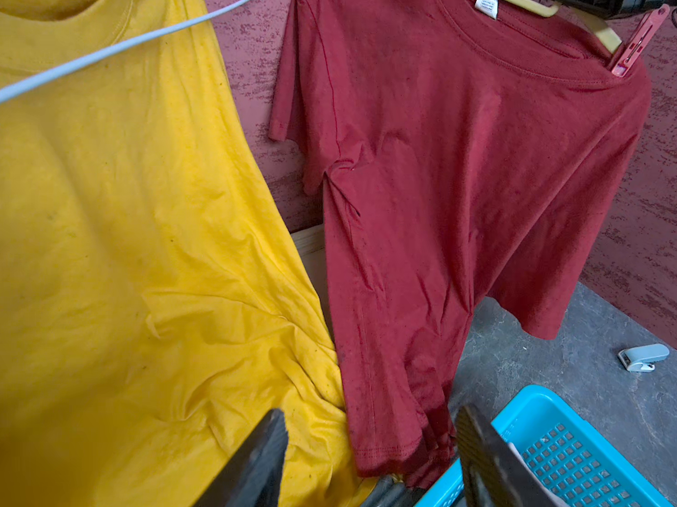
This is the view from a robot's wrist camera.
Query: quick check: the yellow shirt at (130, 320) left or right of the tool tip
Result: left
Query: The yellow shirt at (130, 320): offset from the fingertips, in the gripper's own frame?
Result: left 7.3 inches; down 2.6 inches; forward 4.9 inches
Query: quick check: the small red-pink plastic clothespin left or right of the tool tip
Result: right
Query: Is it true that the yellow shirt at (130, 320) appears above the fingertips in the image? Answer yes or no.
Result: yes
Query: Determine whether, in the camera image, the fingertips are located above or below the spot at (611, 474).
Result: above
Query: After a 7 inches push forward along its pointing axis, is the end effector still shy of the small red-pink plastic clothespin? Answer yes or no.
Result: yes
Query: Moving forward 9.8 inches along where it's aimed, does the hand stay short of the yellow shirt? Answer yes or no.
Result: no
